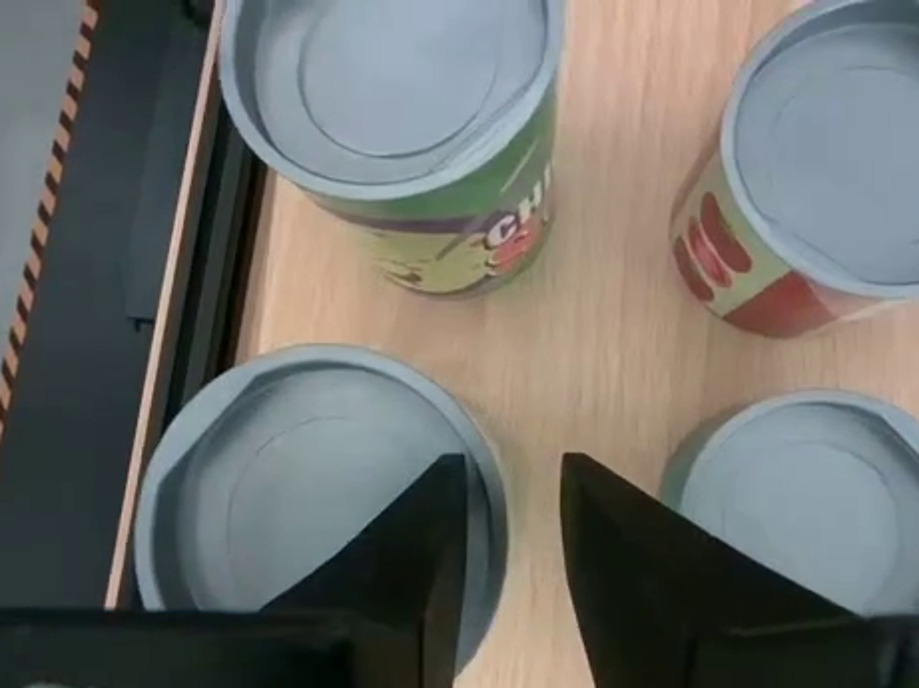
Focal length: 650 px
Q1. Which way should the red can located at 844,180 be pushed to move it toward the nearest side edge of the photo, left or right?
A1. right

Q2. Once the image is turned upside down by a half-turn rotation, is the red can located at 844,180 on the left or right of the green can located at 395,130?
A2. left

